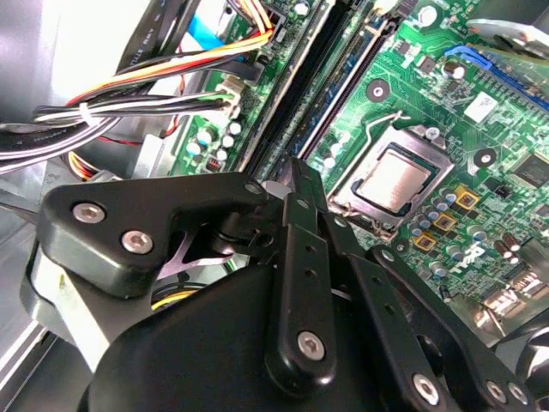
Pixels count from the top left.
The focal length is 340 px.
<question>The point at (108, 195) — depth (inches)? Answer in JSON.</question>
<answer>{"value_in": 3.3}</answer>
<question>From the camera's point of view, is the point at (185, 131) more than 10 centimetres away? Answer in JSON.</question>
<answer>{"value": true}</answer>
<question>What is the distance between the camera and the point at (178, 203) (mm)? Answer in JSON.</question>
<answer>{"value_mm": 93}</answer>
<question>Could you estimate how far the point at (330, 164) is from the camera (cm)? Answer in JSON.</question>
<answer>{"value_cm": 19.8}</answer>
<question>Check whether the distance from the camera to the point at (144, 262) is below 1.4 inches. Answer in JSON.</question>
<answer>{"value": false}</answer>
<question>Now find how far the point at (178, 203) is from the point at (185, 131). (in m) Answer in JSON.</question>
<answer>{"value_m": 0.120}</answer>
